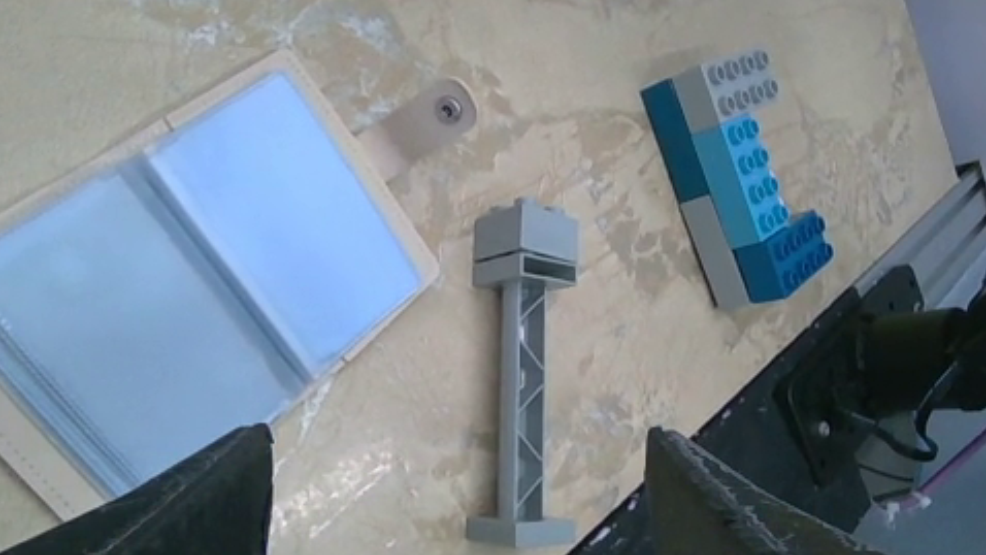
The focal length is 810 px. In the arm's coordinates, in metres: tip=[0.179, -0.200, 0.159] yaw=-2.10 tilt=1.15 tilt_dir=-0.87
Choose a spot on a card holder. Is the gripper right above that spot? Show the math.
Card holder: pixel (159, 294)
Where the gripper would land: (197, 450)
Error right in the image ≈ -0.019 m
Error up in the image ≈ 0.048 m
Image right, in the arm's axes = (cos(yaw), sin(yaw)) = (cos(-2.10), sin(-2.10)) = (-0.505, -0.863)
Image up, in the arm's axes = (-sin(yaw), cos(yaw)) = (0.863, -0.505)
Move = error right * image right + error up * image up = -0.019 * (-0.505, -0.863) + 0.048 * (0.863, -0.505) = (0.051, -0.008) m
Target = tip + move = (0.179, -0.200) + (0.051, -0.008) = (0.230, -0.208) m
Length of the move = sqrt(0.051^2 + (-0.008)^2) = 0.052 m
Lined up (within 0.02 m)? 0.052 >= 0.02, so no
